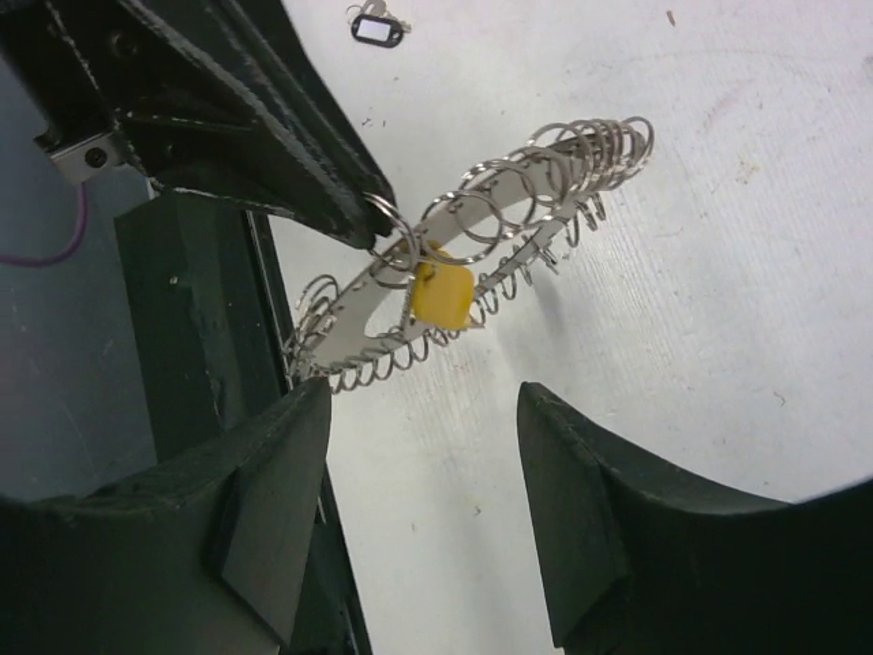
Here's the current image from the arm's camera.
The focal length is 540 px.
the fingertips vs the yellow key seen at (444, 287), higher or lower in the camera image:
Lower.
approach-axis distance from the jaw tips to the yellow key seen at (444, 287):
19 millimetres.
